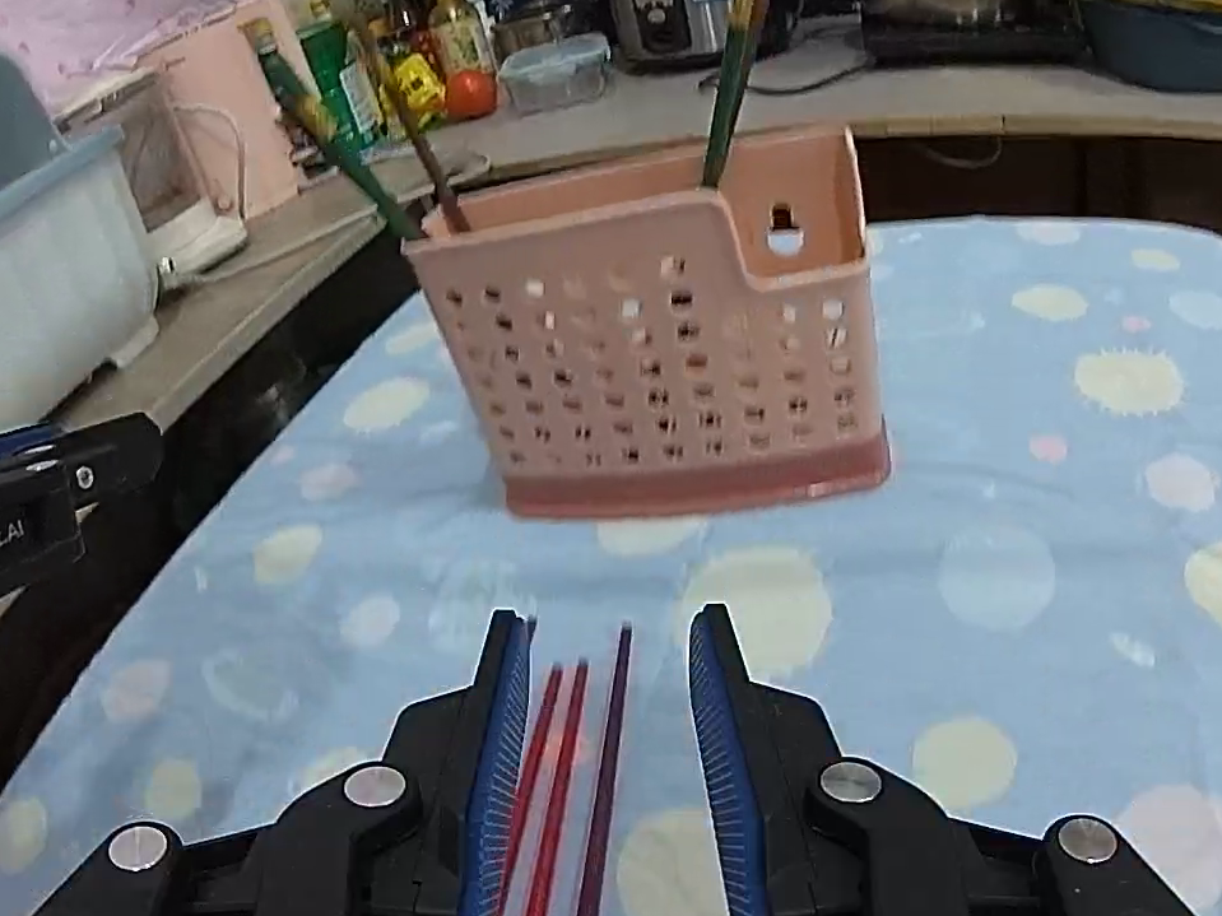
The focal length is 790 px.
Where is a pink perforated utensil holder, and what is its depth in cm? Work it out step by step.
Location: (661, 347)
Edges: (454, 359), (871, 306)
Apparent size = √((871 − 454)² + (359 − 306)²) = 420 px
True size ≈ 17.8 cm
Distance from the camera = focal length × true size ÷ apparent size = 790 × 17.8 ÷ 420 = 33.5 cm
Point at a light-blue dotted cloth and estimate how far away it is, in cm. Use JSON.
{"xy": [1143, 582], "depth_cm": 25.0}
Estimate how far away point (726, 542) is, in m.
0.33
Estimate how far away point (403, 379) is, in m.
0.54
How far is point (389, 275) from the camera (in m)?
0.84
